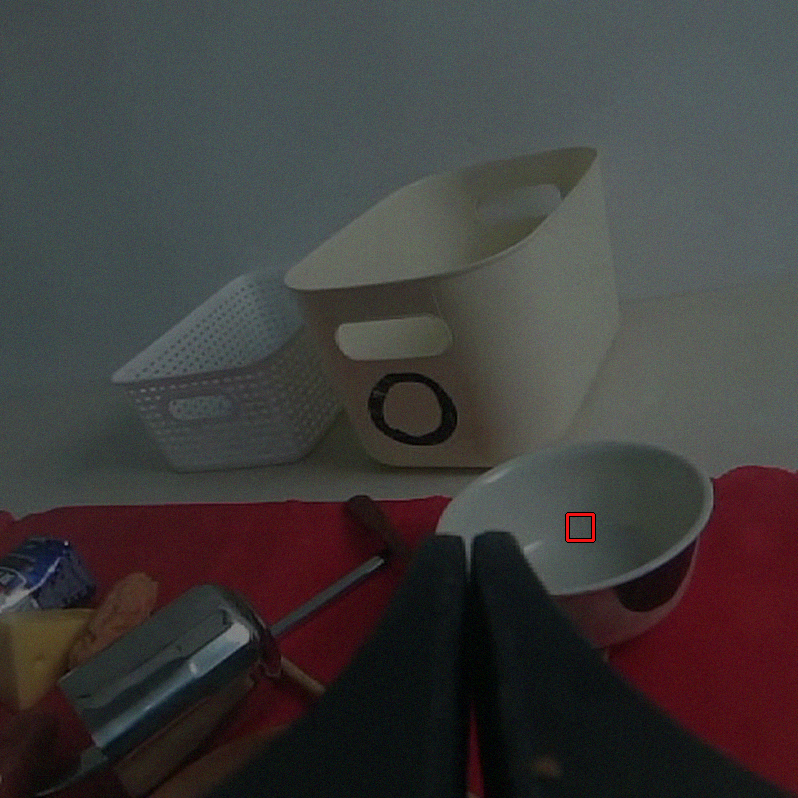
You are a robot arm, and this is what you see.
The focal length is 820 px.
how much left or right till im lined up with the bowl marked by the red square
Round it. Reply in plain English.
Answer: 7 cm to the right, roughly.
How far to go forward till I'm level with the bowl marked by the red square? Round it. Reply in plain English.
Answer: Around 26 cm forward.
